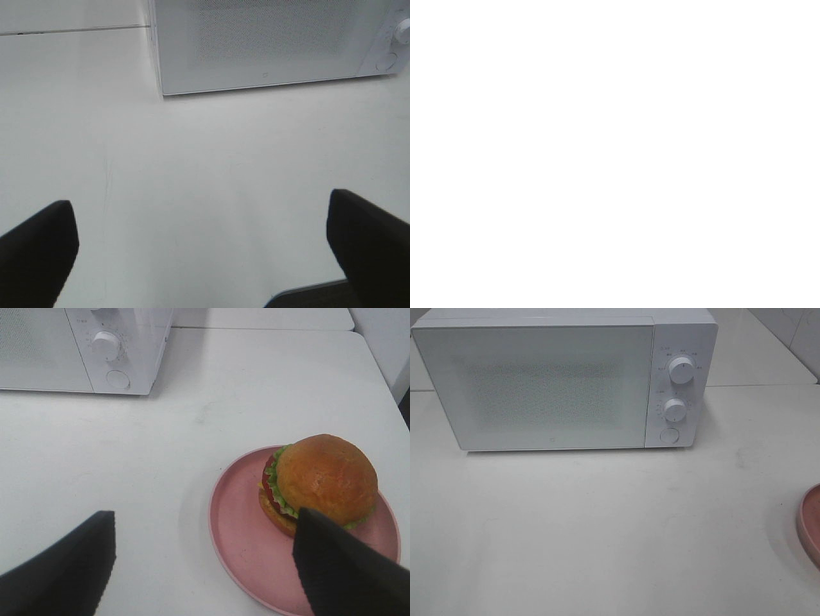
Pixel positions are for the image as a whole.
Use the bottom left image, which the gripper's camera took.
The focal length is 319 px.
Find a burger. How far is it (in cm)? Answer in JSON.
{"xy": [320, 478], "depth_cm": 31.0}
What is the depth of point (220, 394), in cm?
54.8
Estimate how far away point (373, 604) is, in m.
0.071
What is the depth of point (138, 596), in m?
0.339
